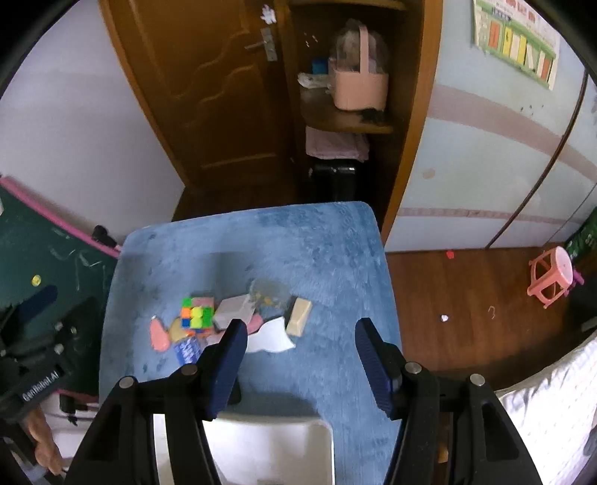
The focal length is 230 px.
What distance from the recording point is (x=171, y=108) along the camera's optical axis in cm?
89.4

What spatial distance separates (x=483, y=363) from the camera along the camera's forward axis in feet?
2.600

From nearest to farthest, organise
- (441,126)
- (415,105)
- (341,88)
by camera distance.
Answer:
(415,105)
(441,126)
(341,88)

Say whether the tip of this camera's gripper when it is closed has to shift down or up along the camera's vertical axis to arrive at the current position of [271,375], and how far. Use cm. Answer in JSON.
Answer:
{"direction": "down", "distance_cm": 13.8}

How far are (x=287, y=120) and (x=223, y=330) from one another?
44.17 inches

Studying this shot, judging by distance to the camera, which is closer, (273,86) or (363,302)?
(363,302)

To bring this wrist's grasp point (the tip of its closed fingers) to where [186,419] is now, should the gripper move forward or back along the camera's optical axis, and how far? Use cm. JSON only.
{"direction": "back", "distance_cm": 7.9}

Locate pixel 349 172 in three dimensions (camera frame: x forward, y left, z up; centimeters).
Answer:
(90.8, -20.1, 38.4)

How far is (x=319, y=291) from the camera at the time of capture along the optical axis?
385 millimetres

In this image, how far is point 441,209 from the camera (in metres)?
0.794

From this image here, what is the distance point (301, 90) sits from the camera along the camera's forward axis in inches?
28.67

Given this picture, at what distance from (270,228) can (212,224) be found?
137 millimetres

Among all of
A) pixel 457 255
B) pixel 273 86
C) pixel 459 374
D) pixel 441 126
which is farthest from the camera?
pixel 457 255

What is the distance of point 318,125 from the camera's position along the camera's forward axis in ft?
1.940

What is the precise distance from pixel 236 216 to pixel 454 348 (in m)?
1.066

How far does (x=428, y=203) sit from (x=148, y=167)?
1.407 metres

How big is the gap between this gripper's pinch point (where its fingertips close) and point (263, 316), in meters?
0.258

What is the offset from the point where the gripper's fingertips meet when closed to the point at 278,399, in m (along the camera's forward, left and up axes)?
(0.180, 0.036, -0.173)

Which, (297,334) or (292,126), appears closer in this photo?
(297,334)

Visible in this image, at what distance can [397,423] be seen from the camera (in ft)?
0.880

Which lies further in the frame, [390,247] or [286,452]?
[390,247]

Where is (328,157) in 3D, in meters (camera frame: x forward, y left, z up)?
(0.857, -0.106, 0.427)

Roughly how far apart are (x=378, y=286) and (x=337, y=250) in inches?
3.88

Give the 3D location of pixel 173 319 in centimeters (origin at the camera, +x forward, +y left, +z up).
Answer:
(37.7, 24.2, -10.6)

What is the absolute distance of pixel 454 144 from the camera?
0.517 m

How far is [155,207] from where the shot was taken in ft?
3.660

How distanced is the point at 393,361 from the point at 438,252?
1233 millimetres
